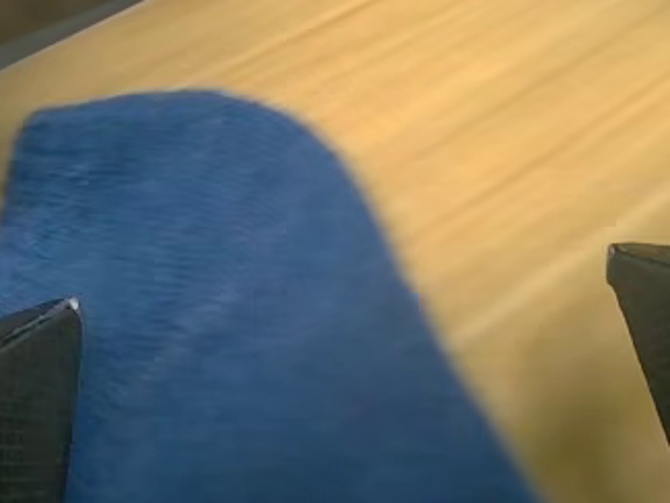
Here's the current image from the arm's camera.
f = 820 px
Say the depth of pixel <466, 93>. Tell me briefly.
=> About 8.0 inches.
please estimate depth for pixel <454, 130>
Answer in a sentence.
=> I'd estimate 7.7 inches.
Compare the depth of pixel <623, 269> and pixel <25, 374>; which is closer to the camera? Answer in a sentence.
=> The nearer one is pixel <25, 374>.
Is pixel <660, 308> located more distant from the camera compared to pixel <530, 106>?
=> No.
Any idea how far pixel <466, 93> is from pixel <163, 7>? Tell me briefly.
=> Straight line: 3.3 inches.
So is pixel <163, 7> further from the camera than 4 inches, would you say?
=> Yes.
